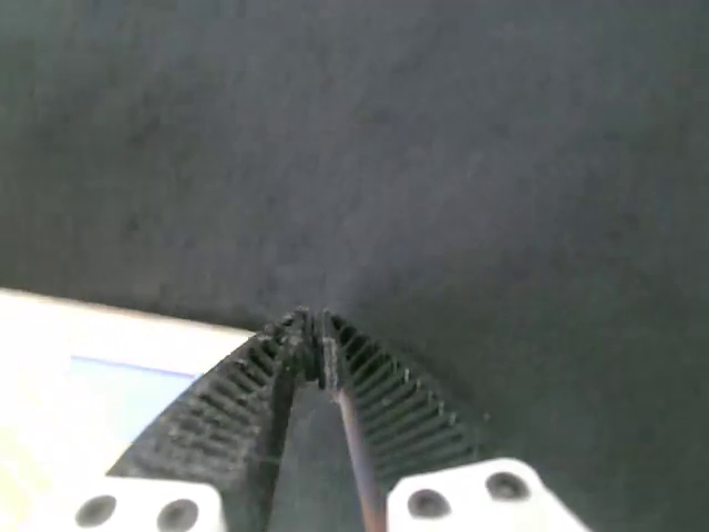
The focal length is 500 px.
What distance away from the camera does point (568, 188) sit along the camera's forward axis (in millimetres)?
144

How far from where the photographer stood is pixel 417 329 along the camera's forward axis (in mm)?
148

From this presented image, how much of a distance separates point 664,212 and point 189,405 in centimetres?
13.6

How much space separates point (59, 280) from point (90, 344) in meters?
0.021

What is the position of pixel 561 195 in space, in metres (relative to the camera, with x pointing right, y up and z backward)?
(0.061, 0.018, -0.144)

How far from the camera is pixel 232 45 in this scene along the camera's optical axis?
0.141m

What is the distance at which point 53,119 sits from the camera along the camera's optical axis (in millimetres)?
143

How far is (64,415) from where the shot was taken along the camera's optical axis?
14.6 cm

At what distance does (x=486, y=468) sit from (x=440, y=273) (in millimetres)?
72

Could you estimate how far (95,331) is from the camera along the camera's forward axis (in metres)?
0.144

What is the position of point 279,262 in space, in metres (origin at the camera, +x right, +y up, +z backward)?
(-0.020, -0.001, -0.146)

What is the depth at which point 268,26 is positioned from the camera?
140mm

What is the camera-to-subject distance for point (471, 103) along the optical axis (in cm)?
14.2

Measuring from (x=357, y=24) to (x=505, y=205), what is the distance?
0.215 ft

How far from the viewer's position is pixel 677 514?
0.500 feet

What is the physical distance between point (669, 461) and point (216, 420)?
0.452 ft

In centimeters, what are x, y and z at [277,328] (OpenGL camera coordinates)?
(-1.7, -1.7, -12.4)
